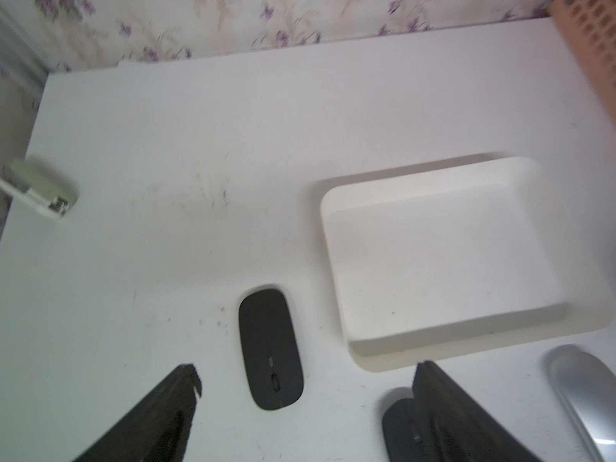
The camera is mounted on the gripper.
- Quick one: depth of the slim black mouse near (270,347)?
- Roughly 28.4 centimeters.
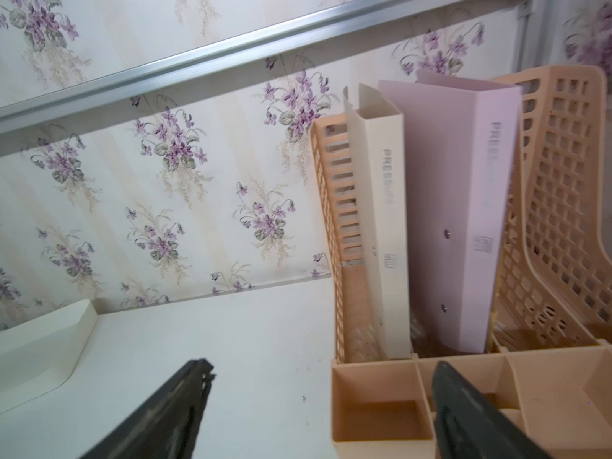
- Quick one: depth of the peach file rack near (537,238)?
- Roughly 40.0 centimeters.
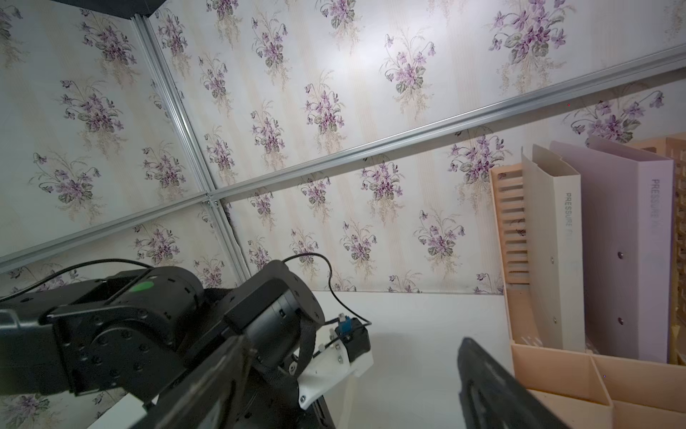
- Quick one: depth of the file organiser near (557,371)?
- Roughly 31.7 centimeters.
